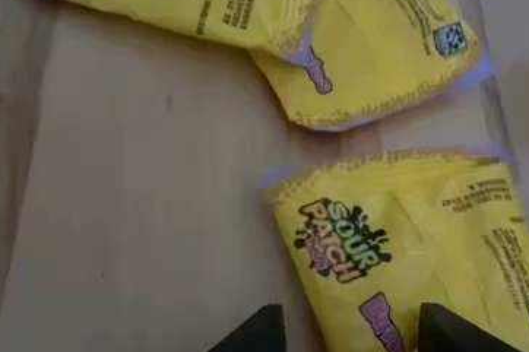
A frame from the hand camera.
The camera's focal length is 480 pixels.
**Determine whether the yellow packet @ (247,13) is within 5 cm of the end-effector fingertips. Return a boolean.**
false

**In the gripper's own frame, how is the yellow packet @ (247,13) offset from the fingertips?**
left: 2.4 cm, up: 6.9 cm, forward: 4.9 cm

